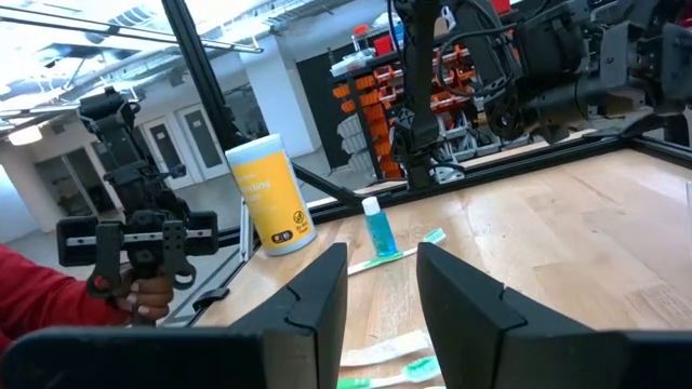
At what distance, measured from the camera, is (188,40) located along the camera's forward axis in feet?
2.192

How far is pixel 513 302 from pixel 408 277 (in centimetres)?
39.8

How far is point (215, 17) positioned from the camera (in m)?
4.475

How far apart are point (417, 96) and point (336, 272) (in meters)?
0.570

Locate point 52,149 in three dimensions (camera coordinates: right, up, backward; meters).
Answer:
(-4.131, 0.651, -4.818)

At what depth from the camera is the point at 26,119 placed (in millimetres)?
4554

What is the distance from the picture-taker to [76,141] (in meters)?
4.835

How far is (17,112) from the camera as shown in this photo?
4408 millimetres

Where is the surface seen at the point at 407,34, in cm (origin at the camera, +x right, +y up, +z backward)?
(9.5, 25.8, -55.2)

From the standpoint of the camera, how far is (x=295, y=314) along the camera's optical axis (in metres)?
0.061

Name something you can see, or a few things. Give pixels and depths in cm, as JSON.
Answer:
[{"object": "bottle", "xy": [377, 229], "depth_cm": 51.5}, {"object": "yellow cylinder", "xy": [268, 195], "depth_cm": 62.2}]

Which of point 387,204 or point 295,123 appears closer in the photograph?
point 387,204

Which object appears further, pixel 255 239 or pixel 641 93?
pixel 255 239

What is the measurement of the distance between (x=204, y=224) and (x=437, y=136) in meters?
0.439

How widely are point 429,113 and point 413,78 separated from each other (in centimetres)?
7.6

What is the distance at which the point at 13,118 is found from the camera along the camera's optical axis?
4.461m

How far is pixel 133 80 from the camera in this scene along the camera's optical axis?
4937 mm

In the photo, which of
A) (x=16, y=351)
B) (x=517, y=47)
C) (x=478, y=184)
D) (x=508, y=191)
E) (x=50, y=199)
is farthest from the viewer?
(x=50, y=199)
